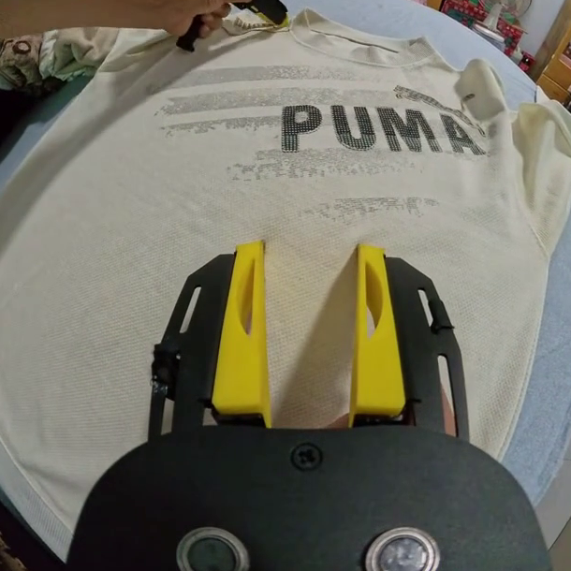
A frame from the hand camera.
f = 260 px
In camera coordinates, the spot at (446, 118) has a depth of 22.5 cm.
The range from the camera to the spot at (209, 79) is 26.1 cm.
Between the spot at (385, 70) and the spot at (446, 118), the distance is 11.2 cm.
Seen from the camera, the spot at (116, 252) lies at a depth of 19.6 cm.
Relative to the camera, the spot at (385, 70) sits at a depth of 25.5 cm.
